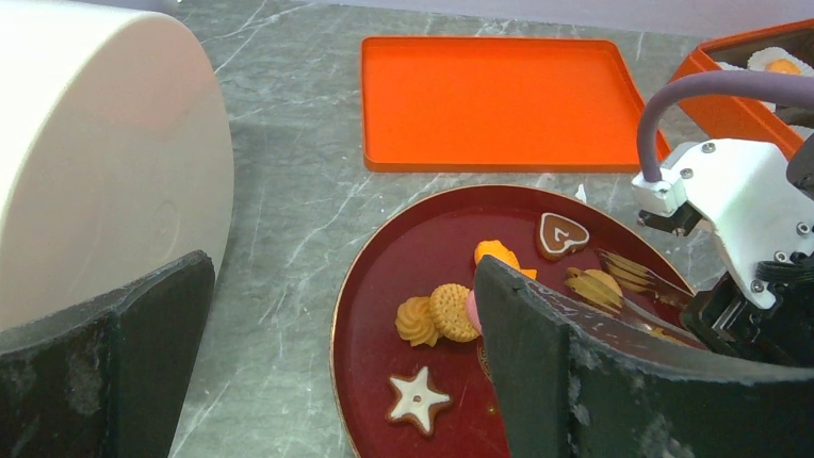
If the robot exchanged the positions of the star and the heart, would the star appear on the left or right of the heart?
right
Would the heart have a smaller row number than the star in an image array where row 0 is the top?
yes
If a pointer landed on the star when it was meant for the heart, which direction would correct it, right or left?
right
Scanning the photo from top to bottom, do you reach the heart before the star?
yes
